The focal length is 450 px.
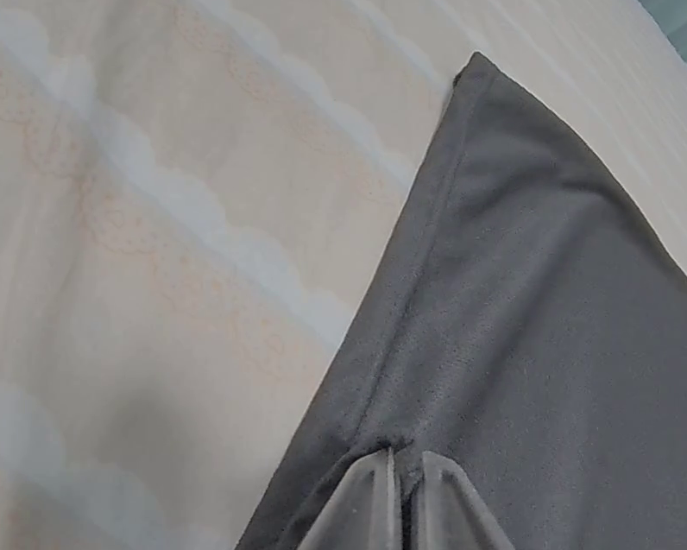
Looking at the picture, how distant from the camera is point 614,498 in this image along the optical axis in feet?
0.571

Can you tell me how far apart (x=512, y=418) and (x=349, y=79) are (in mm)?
157

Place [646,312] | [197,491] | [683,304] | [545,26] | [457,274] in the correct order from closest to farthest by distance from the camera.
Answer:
1. [197,491]
2. [457,274]
3. [646,312]
4. [683,304]
5. [545,26]

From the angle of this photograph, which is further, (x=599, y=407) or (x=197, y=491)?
(x=599, y=407)

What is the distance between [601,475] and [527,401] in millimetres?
58

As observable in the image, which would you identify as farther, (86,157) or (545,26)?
(545,26)

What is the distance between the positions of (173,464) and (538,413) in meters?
0.140

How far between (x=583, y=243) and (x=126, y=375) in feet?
0.759

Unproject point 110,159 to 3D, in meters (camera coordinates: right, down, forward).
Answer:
(-0.070, -0.033, 0.123)

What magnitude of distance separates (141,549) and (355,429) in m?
0.065

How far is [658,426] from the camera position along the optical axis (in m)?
0.211

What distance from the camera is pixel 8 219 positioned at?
0.341 ft

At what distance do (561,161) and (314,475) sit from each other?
21.7 centimetres

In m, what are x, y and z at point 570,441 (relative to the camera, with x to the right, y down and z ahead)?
(0.097, 0.075, 0.175)

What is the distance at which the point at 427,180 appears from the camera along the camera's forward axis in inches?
7.31

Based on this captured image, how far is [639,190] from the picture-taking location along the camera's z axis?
1.058ft

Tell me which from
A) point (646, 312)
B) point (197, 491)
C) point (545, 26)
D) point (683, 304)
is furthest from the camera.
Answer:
point (545, 26)

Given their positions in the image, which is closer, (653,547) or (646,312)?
(653,547)

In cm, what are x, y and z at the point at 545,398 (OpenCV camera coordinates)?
(8.5, 5.4, 17.8)

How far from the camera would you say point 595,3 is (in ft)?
1.737

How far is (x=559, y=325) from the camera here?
19.9 centimetres

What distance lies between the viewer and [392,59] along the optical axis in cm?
20.7

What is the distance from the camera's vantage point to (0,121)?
0.356ft
